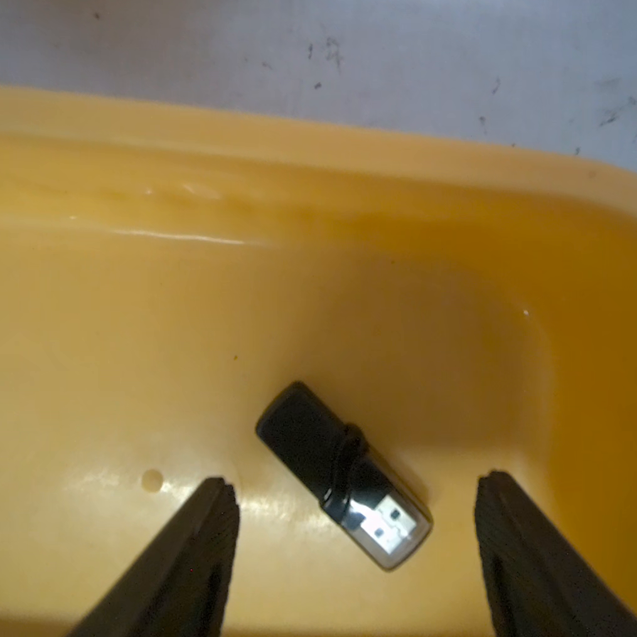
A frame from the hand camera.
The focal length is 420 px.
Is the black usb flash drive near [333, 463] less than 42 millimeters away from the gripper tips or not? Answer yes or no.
yes
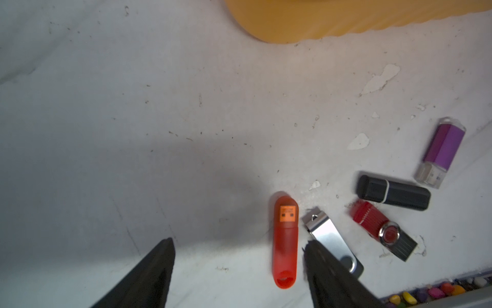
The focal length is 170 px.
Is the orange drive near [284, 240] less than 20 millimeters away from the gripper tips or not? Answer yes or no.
no
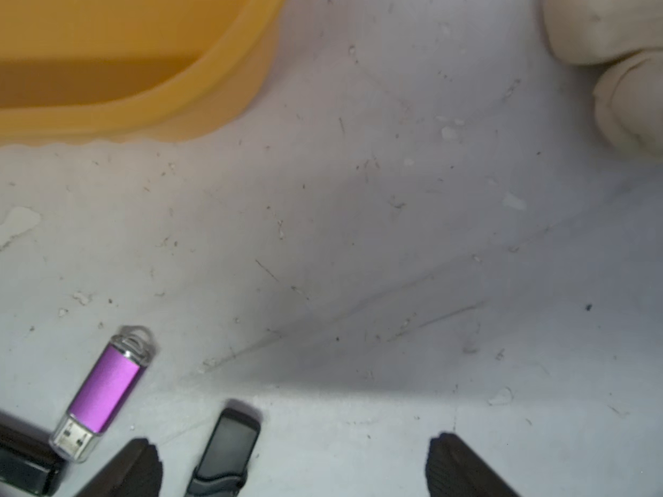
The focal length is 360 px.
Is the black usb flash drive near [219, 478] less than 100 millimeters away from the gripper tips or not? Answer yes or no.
yes
